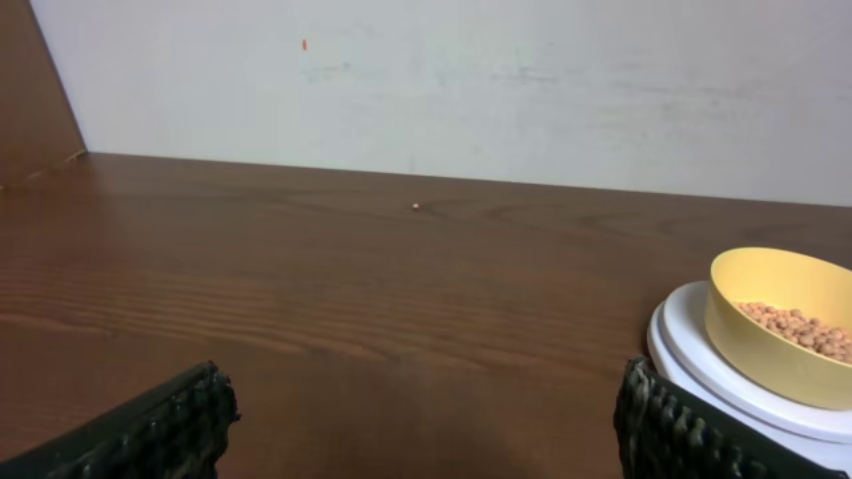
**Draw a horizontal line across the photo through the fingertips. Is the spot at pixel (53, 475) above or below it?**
below

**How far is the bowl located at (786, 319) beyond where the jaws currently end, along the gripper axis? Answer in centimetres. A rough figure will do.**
18 centimeters

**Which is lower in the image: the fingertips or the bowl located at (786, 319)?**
the fingertips

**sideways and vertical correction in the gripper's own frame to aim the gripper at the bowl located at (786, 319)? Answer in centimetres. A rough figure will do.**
right 25 centimeters and down 11 centimeters

